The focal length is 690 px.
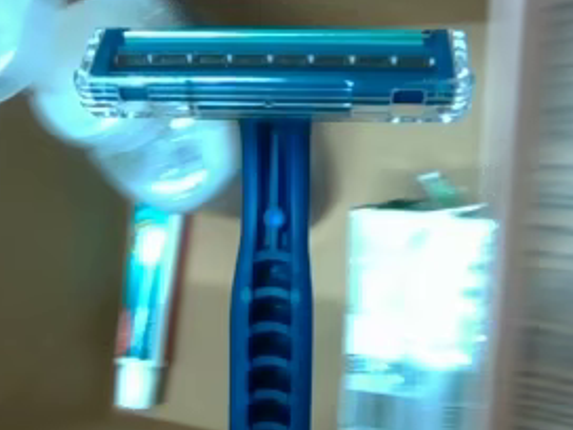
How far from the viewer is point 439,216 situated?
9.64 inches

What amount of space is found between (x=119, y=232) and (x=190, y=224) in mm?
34

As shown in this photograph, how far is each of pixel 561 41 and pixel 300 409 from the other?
22.7 cm

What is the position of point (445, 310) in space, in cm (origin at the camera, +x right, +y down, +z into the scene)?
(5.5, 3.3, 23.8)

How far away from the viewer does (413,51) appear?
83 mm

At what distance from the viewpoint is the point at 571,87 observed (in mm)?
261

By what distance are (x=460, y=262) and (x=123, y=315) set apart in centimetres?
15.7

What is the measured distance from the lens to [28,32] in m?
0.155

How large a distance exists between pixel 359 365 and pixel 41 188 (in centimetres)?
14.4

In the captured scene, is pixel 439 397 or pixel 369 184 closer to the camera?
pixel 439 397

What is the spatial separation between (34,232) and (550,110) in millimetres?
207

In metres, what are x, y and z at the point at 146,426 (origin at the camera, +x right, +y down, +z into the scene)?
(-0.065, 0.099, 0.313)

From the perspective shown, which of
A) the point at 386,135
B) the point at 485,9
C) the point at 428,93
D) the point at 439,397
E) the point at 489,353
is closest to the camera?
the point at 428,93

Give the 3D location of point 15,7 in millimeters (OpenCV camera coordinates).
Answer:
(-60, -46, 151)

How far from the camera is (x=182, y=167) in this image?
0.677 feet

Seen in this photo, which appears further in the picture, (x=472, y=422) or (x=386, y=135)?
(x=386, y=135)

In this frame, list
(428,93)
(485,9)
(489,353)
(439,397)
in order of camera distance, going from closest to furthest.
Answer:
(428,93), (489,353), (439,397), (485,9)

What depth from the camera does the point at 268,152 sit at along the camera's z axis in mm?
86

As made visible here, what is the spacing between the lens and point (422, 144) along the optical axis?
281 mm

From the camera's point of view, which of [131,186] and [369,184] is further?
[369,184]

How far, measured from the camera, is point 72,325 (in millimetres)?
294

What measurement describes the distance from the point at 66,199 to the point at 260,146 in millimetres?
221

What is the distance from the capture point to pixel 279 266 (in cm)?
8.6
